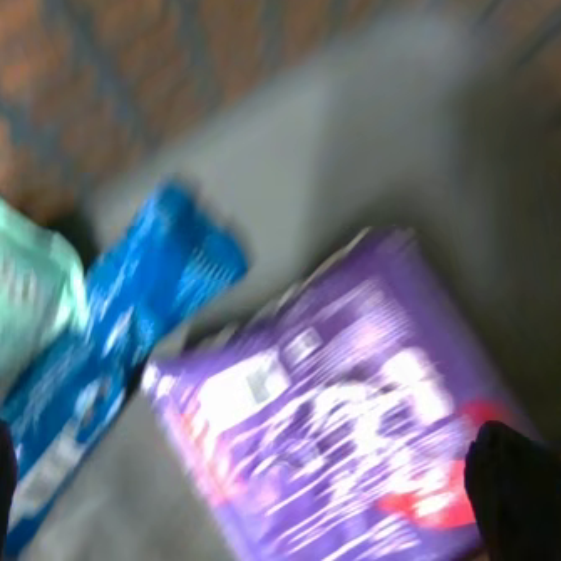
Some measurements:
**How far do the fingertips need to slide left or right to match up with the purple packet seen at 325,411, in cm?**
right by 3.5 cm

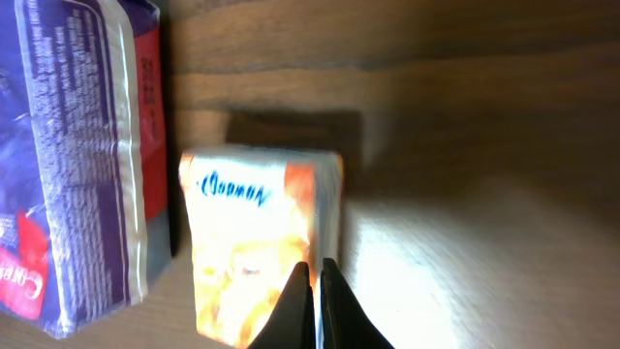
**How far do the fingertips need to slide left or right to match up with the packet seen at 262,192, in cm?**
left by 1.4 cm

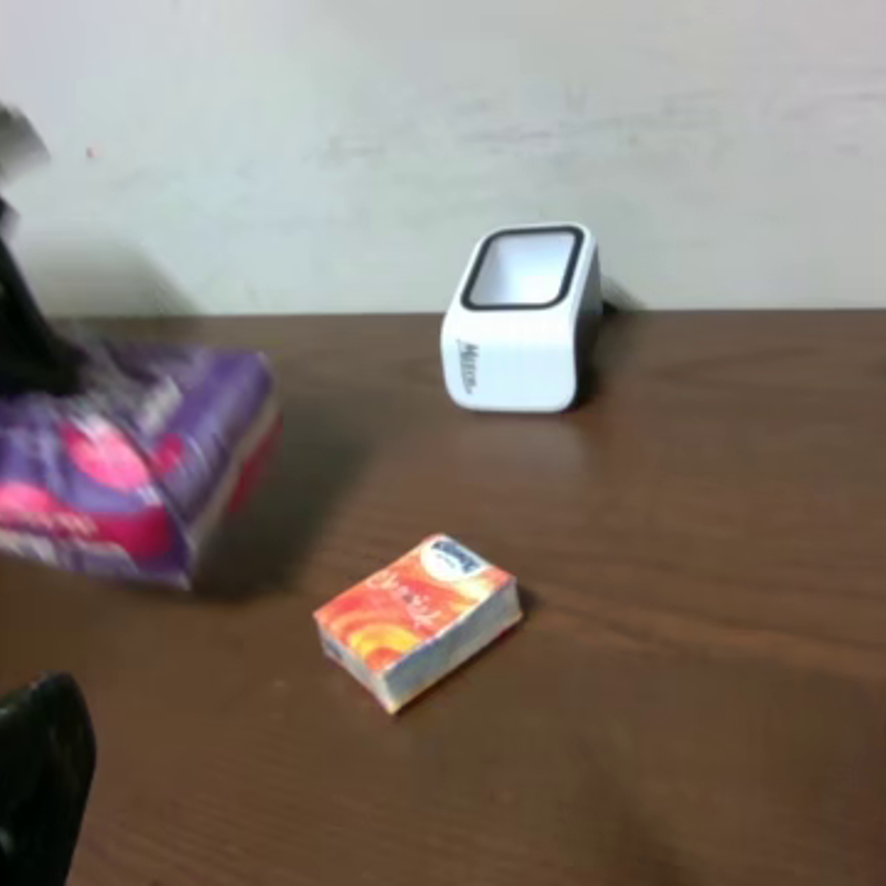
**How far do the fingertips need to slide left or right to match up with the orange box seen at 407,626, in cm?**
left by 2.8 cm

